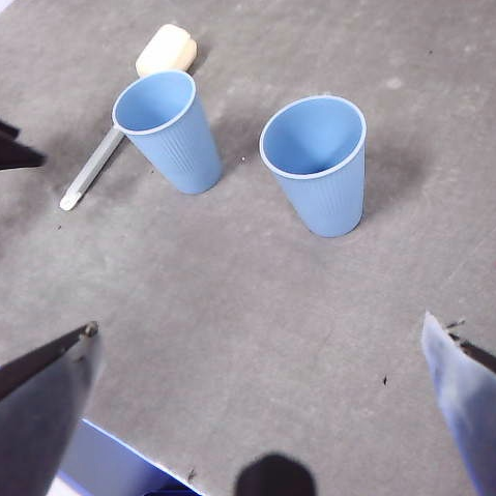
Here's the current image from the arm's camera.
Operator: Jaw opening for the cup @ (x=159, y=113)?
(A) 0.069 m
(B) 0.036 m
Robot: (A)
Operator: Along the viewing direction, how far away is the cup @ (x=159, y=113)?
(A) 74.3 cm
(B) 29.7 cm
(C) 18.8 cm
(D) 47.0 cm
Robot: (D)
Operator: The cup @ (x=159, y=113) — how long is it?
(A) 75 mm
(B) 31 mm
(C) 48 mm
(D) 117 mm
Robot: (D)
